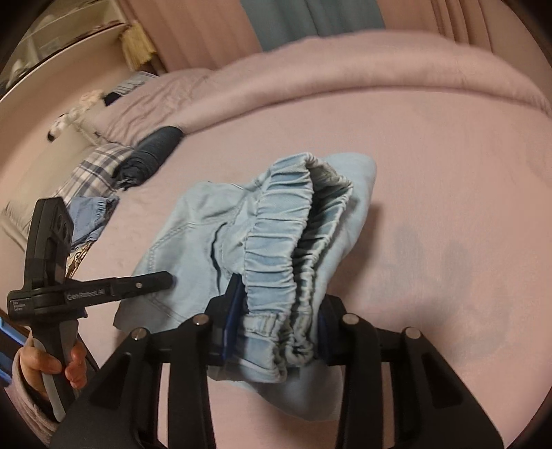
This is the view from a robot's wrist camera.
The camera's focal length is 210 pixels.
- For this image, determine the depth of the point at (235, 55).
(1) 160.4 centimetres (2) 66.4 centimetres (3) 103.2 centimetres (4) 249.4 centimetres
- 3
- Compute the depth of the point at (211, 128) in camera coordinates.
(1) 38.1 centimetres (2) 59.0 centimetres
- 2
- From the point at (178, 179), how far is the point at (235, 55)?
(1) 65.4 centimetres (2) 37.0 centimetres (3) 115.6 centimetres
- 3
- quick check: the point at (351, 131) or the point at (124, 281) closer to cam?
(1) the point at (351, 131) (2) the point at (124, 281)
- 2
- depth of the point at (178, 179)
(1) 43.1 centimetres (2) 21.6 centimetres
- 1
